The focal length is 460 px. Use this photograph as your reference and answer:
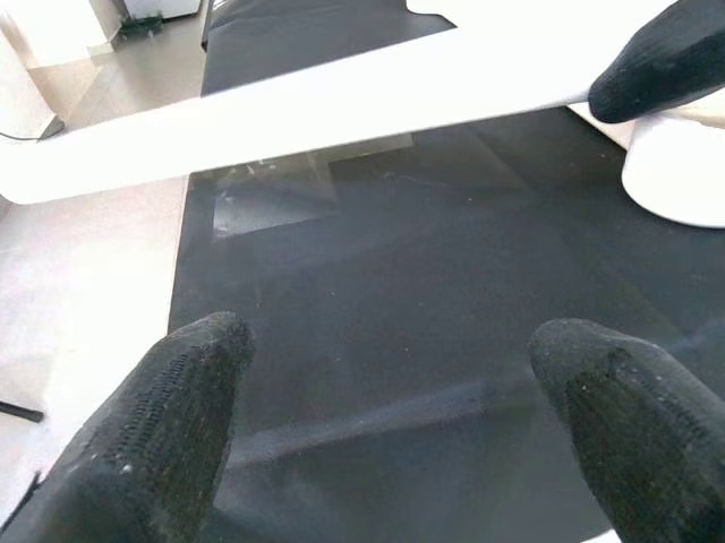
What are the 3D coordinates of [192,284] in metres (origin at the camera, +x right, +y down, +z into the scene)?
(-0.083, 0.008, 0.212)

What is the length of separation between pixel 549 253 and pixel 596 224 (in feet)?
0.102

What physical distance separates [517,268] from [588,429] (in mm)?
124

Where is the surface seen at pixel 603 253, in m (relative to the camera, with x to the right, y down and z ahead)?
(0.101, -0.006, 0.198)

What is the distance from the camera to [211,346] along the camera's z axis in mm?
81

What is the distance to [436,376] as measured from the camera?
169 mm

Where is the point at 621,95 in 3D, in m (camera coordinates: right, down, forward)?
(0.090, -0.061, 0.162)

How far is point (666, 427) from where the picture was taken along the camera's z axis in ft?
0.207

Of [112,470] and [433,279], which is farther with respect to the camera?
[433,279]

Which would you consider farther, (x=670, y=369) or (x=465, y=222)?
(x=465, y=222)

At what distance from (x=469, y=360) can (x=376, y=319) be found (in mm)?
40

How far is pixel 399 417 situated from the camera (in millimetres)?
162

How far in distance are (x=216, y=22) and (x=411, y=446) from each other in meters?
0.551

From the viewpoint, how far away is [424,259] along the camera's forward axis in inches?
8.17

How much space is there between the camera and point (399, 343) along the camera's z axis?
17.8 cm

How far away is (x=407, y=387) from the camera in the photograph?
16.7 centimetres

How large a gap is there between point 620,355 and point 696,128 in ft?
0.459

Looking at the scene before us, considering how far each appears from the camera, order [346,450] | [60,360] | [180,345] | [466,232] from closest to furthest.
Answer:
[180,345], [346,450], [466,232], [60,360]

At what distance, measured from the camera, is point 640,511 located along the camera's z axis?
6.7 centimetres

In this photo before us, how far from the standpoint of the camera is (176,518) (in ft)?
0.205

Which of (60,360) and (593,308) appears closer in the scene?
(593,308)

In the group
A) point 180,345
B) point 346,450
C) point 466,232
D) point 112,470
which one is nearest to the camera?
point 112,470
